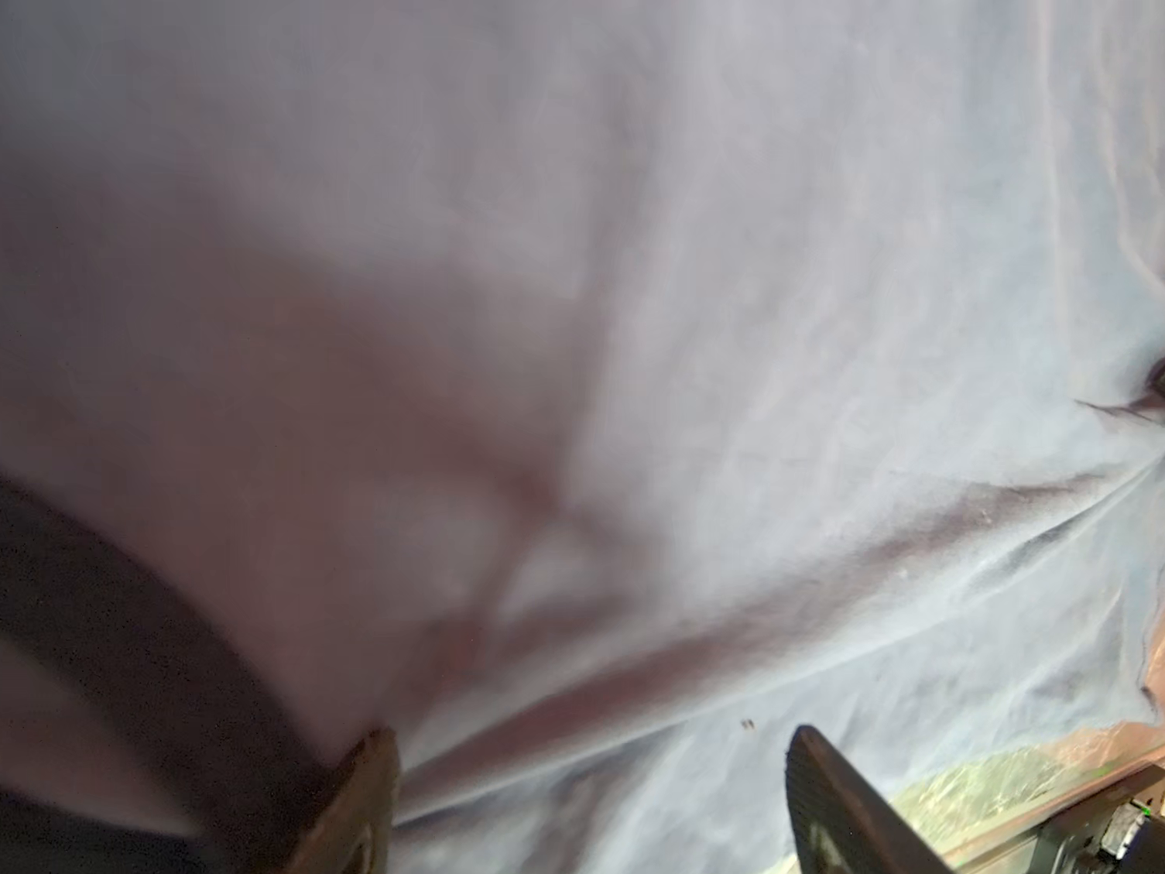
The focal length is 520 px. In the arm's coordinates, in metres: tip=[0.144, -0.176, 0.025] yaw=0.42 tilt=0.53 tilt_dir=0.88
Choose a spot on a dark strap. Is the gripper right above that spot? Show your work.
Dark strap: pixel (248, 772)
Going straight down, the gripper lands at: (542, 693)
Gap right in the image ≈ -0.053 m
Gap up in the image ≈ 0.004 m
Image right, in the arm's axes = (cos(yaw), sin(yaw)) = (cos(0.42), sin(0.42)) = (0.913, 0.408)
Image up, in the arm's axes = (-sin(yaw), cos(yaw)) = (-0.408, 0.913)
Move = gap right · image right + gap up · image up = -0.053 · (0.913, 0.408) + 0.004 · (-0.408, 0.913) = (-0.050, -0.018) m
New position = tip + move = (0.144, -0.176) + (-0.050, -0.018) = (0.094, -0.194) m
Distance to move = √((-0.050)² + (-0.018)²) = 0.053 m
Lined up (within 0.02 m)? 0.053 ≥ 0.02, so no
